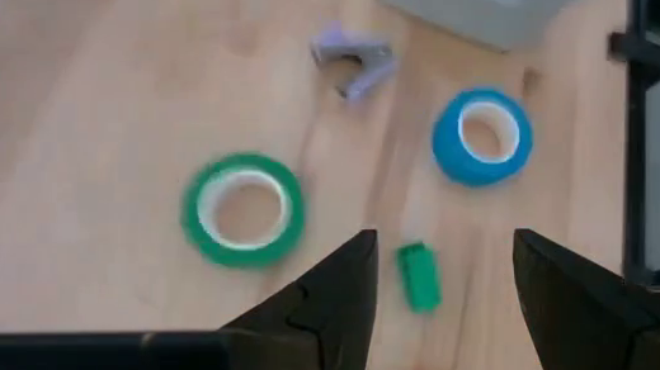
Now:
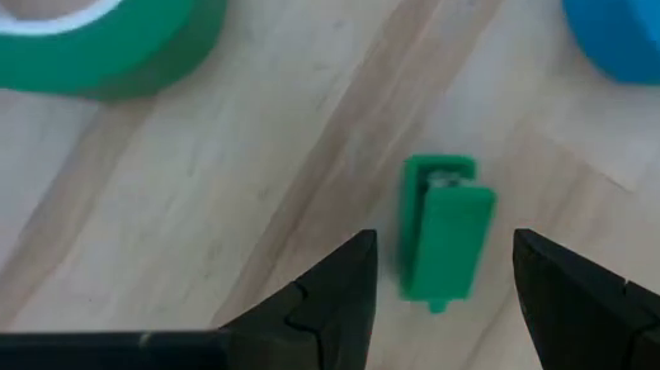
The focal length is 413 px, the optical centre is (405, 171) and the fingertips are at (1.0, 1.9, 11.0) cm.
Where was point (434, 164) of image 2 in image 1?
[407, 246]
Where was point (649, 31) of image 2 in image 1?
[469, 168]
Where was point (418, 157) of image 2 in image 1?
[400, 247]
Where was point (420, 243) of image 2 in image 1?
[410, 282]
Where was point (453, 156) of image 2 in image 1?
[414, 240]
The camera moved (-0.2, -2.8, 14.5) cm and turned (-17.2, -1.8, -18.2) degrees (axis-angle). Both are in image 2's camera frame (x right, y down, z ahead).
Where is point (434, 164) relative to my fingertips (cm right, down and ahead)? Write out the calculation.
In image 1: (407, 246)
Lens distortion: small
Without the rotation = (407, 246) rotated by (17.2, 1.8, 18.2) degrees = (416, 122)
Disparity in y = 122 − 164 = -42 px
Pixels from centre = 122 − 171 = -49 px
Depth = (focal length × move down − pixels from centre × move ahead) / disparity = (413 × (-2.8) − (-49) × 14.5) / (-42) = (-1156.4 − (-710.5)) / (-42) = -445.9 / (-42) = 10.6 cm
Right of the camera = (x − centre x) × depth / focal length = (434 − 405) × 10.6 / 413 = 0.7 cm
Down from the camera = (y − centre y) × depth / focal length = (164 − 171) × 10.6 / 413 = -0.2 cm
From the fingertips = (right, down, depth) − fingertips = (0.7, -0.2, 10.6) − (1.0, 1.9, 11.0) = (-0.3, -2.1, -0.4) cm
Between the fingers? no
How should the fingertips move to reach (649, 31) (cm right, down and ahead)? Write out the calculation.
In image 1: (469, 168)
Lens distortion: small
Without the rotation = (469, 168) rotated by (17.2, 1.8, 18.2) degrees = (503, 66)
Disparity in x = 503 − 649 = -146 px
Pixels from centre = 503 − 405 = 98 px
Depth = (focal length × move right − pixels from centre × move ahead) / disparity = (413 × (-0.2) − 98 × 14.5) / (-146) = (-82.6 − 1421) / (-146) = -1503.6 / (-146) = 10.3 cm
Right of the camera ≈ 6.2 cm
Down from the camera ≈ -3.6 cm
From the fingertips = (right, down, depth) − fingertips = (6.2, -3.6, 10.3) − (1.0, 1.9, 11.0) = (5.2, -5.5, -0.7) cm
Between the fingers? no
